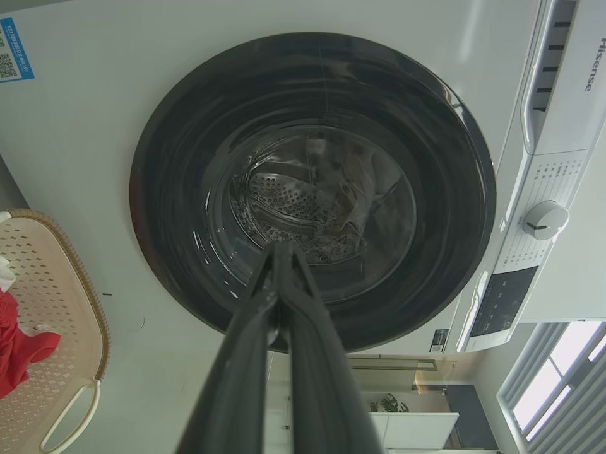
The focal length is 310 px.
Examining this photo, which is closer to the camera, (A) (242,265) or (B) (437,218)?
(B) (437,218)

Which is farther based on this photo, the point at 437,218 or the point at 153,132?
the point at 437,218

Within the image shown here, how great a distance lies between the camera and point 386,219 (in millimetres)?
451

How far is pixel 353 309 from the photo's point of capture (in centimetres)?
51.1

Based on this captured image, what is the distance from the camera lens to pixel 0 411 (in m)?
0.36

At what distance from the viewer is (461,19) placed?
0.33m

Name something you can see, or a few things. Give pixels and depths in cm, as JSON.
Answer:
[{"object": "basket", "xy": [45, 278], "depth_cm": 41.0}]

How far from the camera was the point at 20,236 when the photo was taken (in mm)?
368

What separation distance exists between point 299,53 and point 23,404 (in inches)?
23.16

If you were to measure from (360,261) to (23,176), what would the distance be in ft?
1.73

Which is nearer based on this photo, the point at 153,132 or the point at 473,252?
the point at 153,132

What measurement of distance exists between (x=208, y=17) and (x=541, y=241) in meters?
0.54

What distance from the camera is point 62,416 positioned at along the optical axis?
384 millimetres

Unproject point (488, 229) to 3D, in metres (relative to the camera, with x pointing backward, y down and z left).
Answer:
(-0.391, 0.004, -0.224)

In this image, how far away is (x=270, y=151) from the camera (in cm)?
42.3

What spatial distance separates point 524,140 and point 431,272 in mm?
197

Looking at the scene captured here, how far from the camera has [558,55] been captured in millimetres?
345

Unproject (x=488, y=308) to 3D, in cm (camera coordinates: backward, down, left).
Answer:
(-55.6, 14.4, -32.5)
